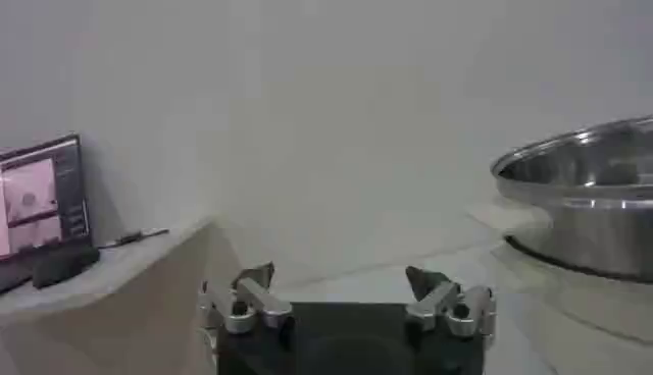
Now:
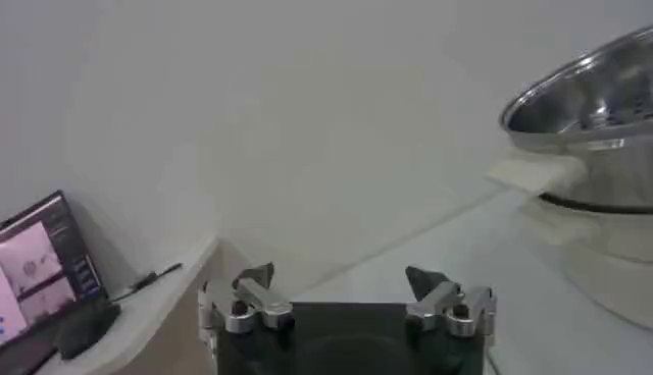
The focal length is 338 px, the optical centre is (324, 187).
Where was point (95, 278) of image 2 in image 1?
[85, 225]
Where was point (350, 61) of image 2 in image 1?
[374, 84]
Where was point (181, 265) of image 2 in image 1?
[167, 232]
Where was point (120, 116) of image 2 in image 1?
[152, 81]
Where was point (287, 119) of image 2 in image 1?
[302, 123]
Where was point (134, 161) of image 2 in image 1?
[152, 125]
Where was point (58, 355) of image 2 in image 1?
[30, 283]
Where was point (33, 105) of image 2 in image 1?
[76, 52]
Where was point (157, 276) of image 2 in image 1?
[143, 236]
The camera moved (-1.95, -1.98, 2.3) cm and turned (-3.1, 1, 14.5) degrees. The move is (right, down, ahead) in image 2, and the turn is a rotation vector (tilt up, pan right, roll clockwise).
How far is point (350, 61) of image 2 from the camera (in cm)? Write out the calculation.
Match in image 1: (374, 84)
Lens distortion: small
Without the rotation = (374, 84) rotated by (3.1, -1, -14.5) degrees = (339, 55)
Disparity in x = 339 - 350 = -11 px
Pixels from centre = 339 - 324 = 15 px
Depth = (focal length * move right - pixels from centre * move ahead) / disparity = (338 * (-1.95) - 15 * 2.3) / (-11) = (-659.1 - 34.5) / (-11) = -693.6 / (-11) = 63.1 cm
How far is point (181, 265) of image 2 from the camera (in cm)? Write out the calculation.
Match in image 1: (167, 232)
Lens distortion: small
Without the rotation = (167, 232) rotated by (3.1, -1, -14.5) degrees = (175, 252)
Disparity in y = 252 - 265 = -13 px
Pixels from centre = 252 - 187 = 65 px
Depth = (focal length * move down - pixels from centre * move ahead) / disparity = (338 * (-1.98) - 65 * 2.3) / (-13) = (-669.24 - 149.5) / (-13) = -818.74 / (-13) = 63.0 cm
